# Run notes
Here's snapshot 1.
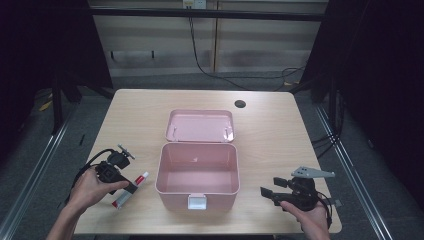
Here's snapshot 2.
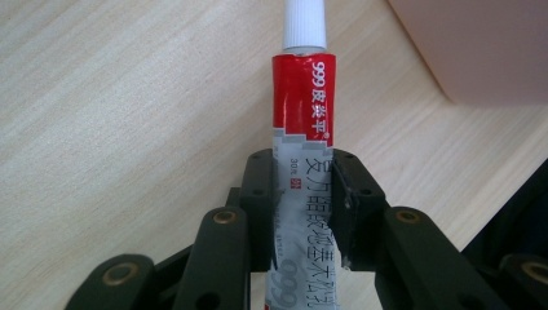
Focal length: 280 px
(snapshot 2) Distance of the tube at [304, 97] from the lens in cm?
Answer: 9.2
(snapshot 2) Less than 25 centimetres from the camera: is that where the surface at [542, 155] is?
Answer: Yes
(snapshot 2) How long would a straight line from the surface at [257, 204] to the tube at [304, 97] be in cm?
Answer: 3.9
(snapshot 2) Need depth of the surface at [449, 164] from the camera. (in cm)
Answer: 16.2
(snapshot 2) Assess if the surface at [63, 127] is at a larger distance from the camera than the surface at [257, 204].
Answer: Yes
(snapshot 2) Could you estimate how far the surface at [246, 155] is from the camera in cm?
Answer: 13.3
